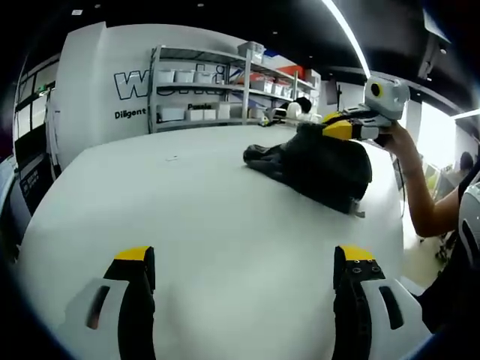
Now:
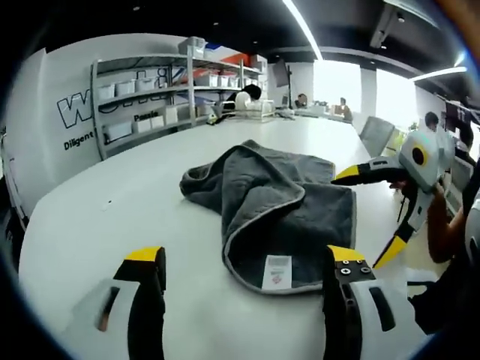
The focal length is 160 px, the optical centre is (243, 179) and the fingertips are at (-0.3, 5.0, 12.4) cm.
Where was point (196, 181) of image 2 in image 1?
[258, 153]
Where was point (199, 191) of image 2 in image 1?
[258, 160]
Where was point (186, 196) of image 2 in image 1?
[246, 163]
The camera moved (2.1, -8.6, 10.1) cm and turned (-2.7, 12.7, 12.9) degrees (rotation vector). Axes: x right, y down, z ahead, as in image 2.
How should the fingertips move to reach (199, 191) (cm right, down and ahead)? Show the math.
In image 1: (258, 160)
Lens distortion: small
Corrected for the turn = (258, 160) rotated by (2.7, -12.7, -12.9) degrees = (217, 153)
Parallax in y = 153 − 191 = -38 px
Pixels from centre = 153 − 179 = -26 px
Depth = (focal length × move down − pixels from centre × move ahead) ÷ parallax = (160 × (-8.6) − (-26) × 10.1) ÷ (-38) = (-1376 − (-262.6)) ÷ (-38) = -1113.4 ÷ (-38) = 29.3 cm
Right of the camera ≈ -8.3 cm
Down from the camera ≈ 2.4 cm
Offset = (right, down, depth) − fingertips = (-8.3, 2.4, 29.3) − (-0.3, 5.0, 12.4) = (-8.0, -2.6, 16.9) cm
Would closing now pinch that exact spot? no
